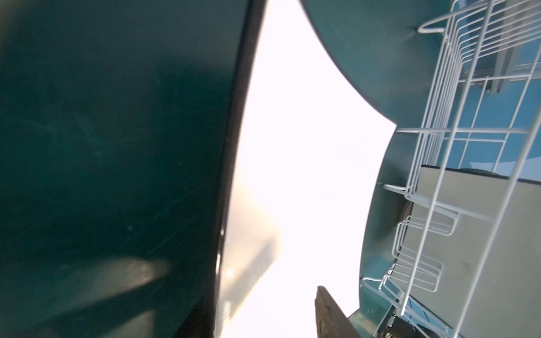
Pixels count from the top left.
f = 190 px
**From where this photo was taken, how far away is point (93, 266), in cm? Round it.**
7 centimetres

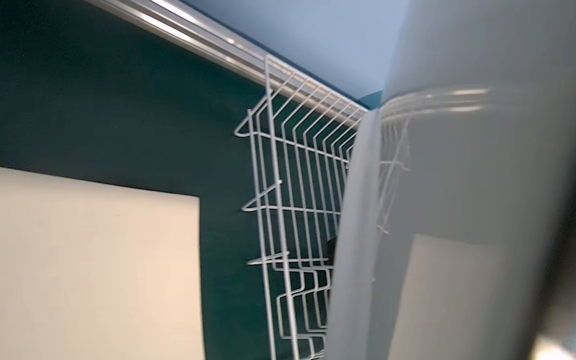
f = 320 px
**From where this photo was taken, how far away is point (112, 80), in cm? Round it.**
42 centimetres

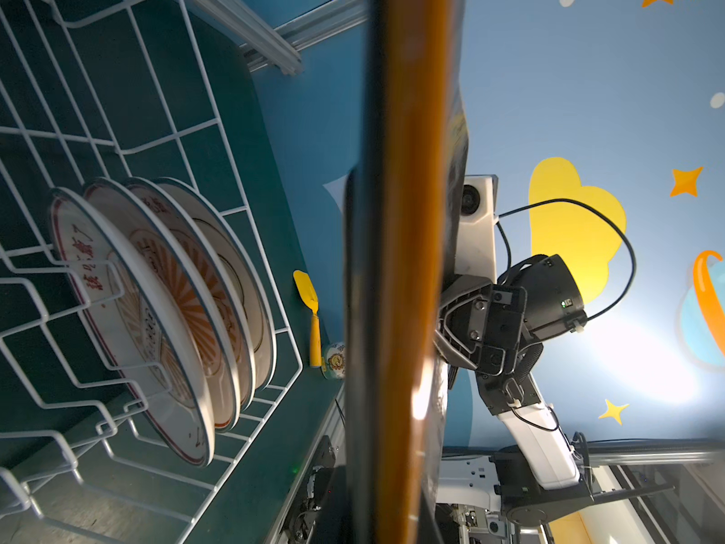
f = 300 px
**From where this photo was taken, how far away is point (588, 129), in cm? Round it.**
59 centimetres

